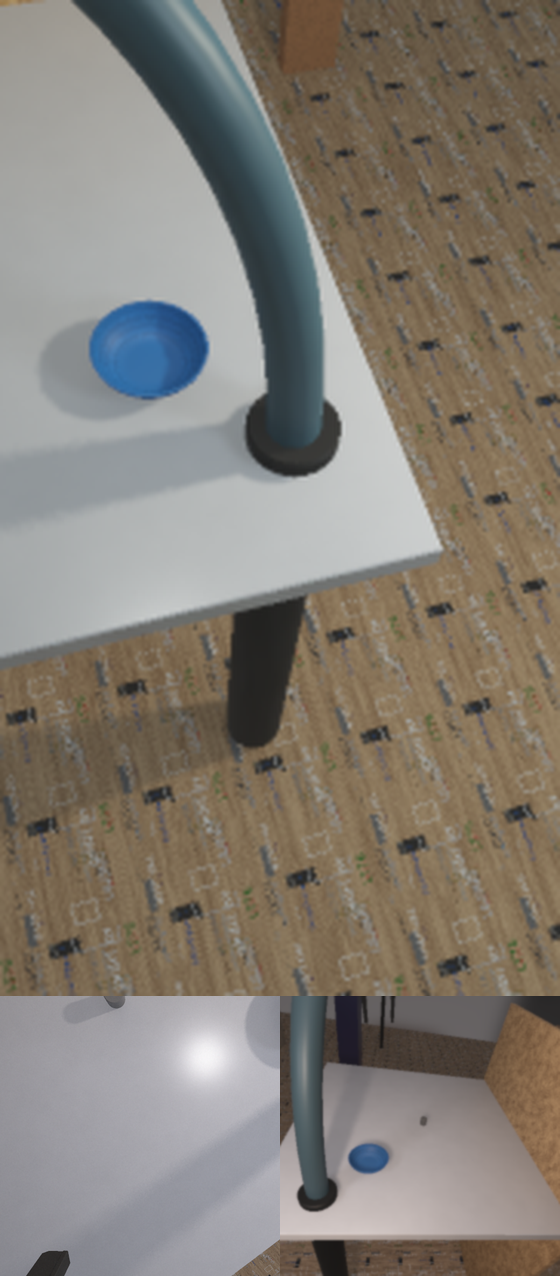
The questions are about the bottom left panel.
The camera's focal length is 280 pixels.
Operator: Quick sanity check: pixel (263, 1198) more than 8in out from the camera? Answer yes or no.
Robot: Yes.
Operator: Quick sanity check: pixel (248, 1187) more than 30in out from the camera? Answer yes or no.
Robot: No.
Operator: Quick sanity check: pixel (75, 1146) more than 7in out from the camera? Answer yes or no.
Robot: Yes.
